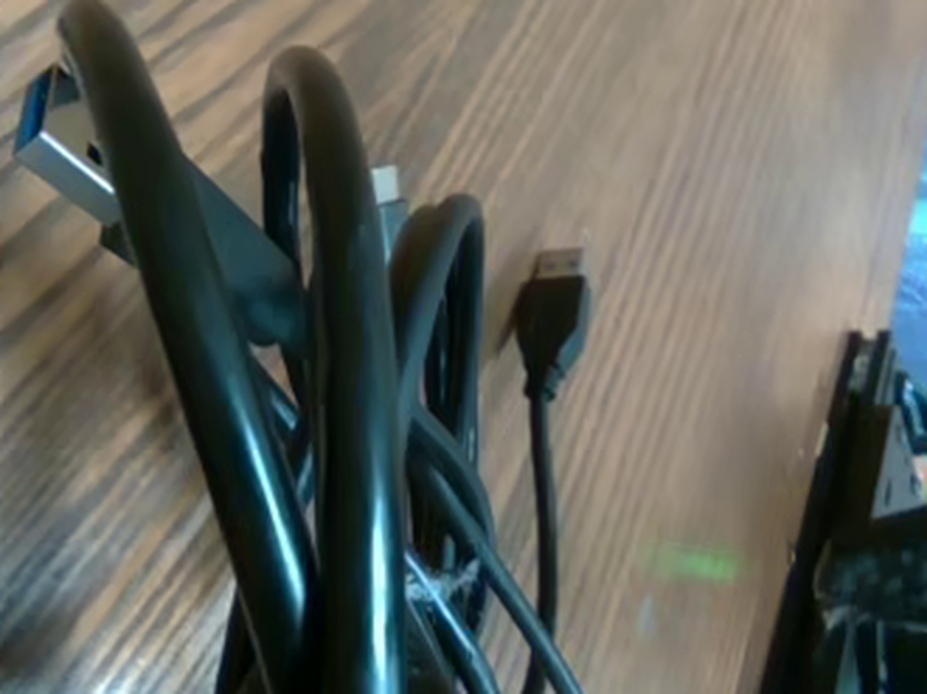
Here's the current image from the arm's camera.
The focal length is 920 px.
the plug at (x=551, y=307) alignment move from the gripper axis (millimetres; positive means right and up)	[+49, -28]
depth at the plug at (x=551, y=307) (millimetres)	238
